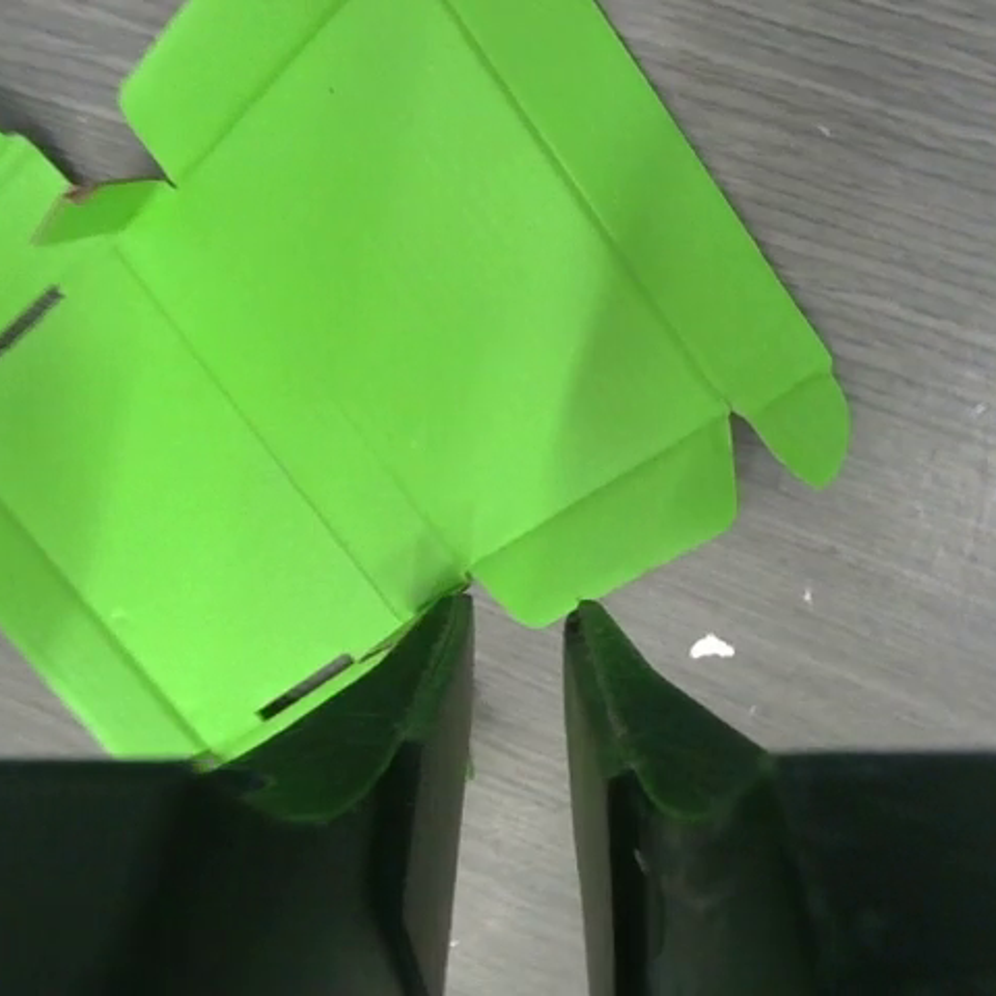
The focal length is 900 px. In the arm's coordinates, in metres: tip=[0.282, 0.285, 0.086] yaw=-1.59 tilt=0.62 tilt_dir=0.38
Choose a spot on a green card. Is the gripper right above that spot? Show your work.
Green card: at (324, 378)
Going straight down, the gripper lands at: (596, 497)
Offset right in the picture ≈ -0.070 m
Offset up in the picture ≈ 0.026 m
Picture right, in the arm's axes = (cos(yaw), sin(yaw)) = (cos(-1.59), sin(-1.59)) = (-0.019, -1.000)
Picture up, in the arm's axes = (-sin(yaw), cos(yaw)) = (1.000, -0.019)
Move = offset right × picture right + offset up × picture up = -0.070 × (-0.019, -1.000) + 0.026 × (1.000, -0.019) = (0.027, 0.070) m
Goal = tip + move = (0.282, 0.285) + (0.027, 0.070) = (0.309, 0.355) m
Distance to move = √(0.027² + 0.070²) = 0.075 m
Lined up (within 0.02 m)? 0.075 ≥ 0.02, so no
